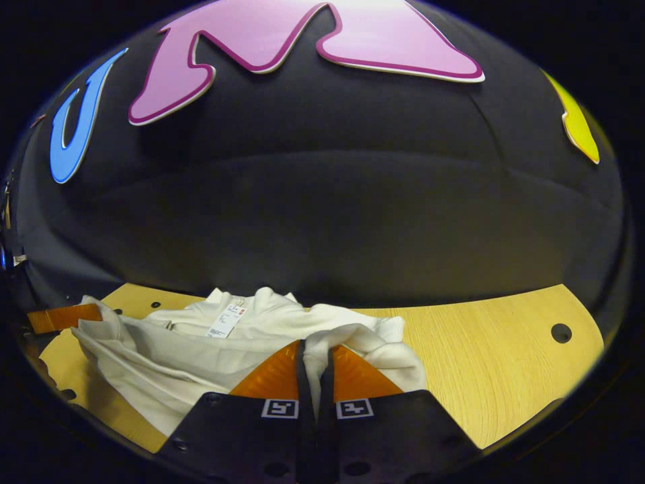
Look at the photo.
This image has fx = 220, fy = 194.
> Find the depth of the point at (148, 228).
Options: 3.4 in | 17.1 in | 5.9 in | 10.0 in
10.0 in
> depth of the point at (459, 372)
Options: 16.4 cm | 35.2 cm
16.4 cm
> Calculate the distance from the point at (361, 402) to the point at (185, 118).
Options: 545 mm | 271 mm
271 mm
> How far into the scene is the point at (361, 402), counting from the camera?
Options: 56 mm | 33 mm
56 mm
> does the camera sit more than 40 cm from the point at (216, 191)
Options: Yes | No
No
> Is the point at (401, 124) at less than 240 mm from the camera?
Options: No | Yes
Yes
